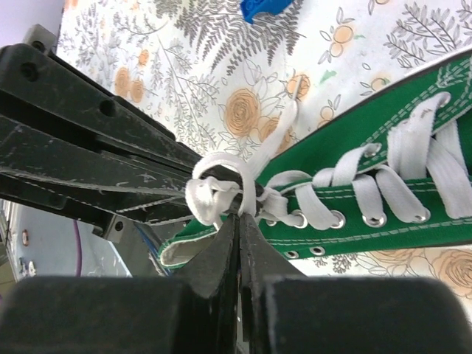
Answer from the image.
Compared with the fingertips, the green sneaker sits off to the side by eight centimetres right.
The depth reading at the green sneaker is thirteen centimetres.
